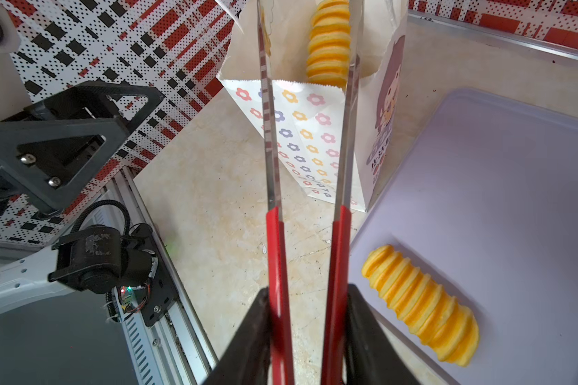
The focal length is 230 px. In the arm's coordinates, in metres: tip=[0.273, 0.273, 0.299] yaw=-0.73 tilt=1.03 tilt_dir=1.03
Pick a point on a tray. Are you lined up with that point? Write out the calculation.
Tray: at (510, 185)
Going straight down, the gripper lands at: (304, 305)
Offset right in the image ~ 0.223 m
Offset up in the image ~ 0.147 m
Image right, in the arm's axes = (cos(yaw), sin(yaw)) = (cos(-0.73), sin(-0.73)) = (0.745, -0.667)
Image up, in the arm's axes = (-sin(yaw), cos(yaw)) = (0.667, 0.745)
Move = offset right * image right + offset up * image up = 0.223 * (0.745, -0.667) + 0.147 * (0.667, 0.745) = (0.264, -0.039) m
Goal = tip + move = (0.273, 0.273) + (0.264, -0.039) = (0.537, 0.234) m
Distance to move = sqrt(0.264**2 + (-0.039)**2) = 0.267 m
Lined up (within 0.02 m)? 0.267 >= 0.02, so no
